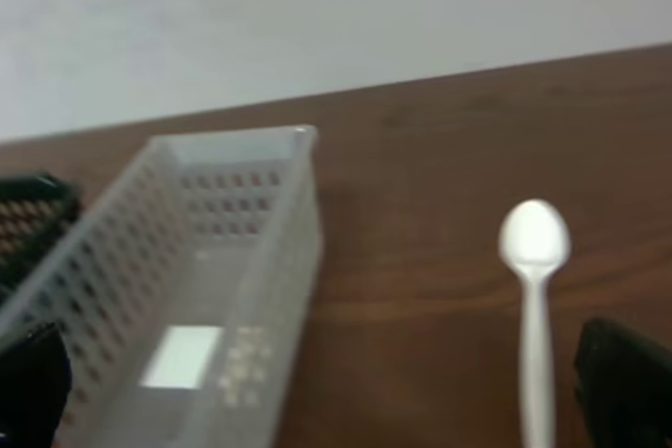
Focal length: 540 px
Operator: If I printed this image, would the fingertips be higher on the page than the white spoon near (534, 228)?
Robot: No.
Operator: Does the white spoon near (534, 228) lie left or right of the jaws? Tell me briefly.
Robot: Easy: right.
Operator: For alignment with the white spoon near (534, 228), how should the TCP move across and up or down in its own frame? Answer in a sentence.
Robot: Move the gripper 5.6 inches to the right and 4.4 inches down.
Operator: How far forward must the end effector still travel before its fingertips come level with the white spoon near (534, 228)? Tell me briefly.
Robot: Still 9.1 inches.
